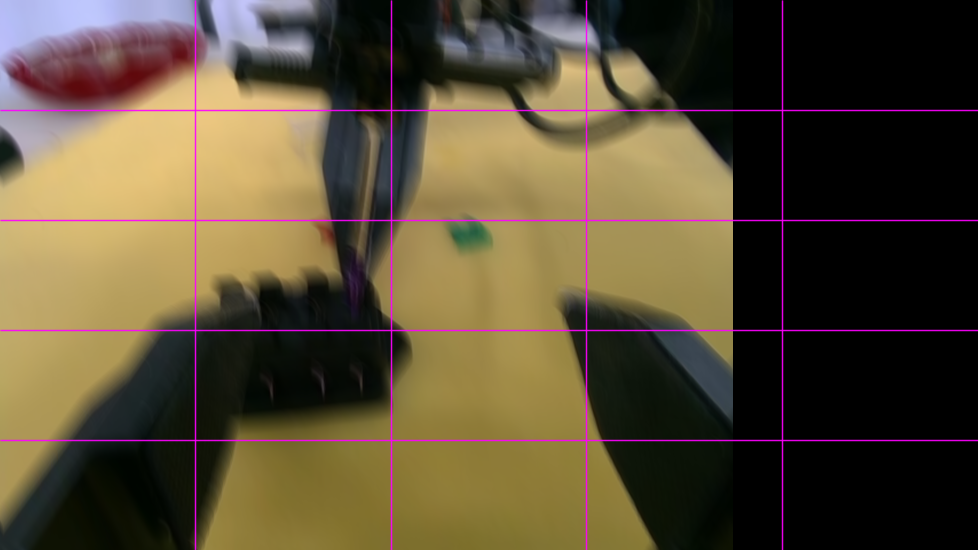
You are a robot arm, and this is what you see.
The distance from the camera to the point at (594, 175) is 27 centimetres.
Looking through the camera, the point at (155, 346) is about 7 centimetres away.
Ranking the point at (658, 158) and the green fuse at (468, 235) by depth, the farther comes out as the point at (658, 158).
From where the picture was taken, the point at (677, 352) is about 7 centimetres away.
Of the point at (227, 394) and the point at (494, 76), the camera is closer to the point at (227, 394).
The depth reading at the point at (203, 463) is 7 centimetres.
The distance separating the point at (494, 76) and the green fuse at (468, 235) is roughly 8 centimetres.
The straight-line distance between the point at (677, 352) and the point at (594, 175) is 23 centimetres.
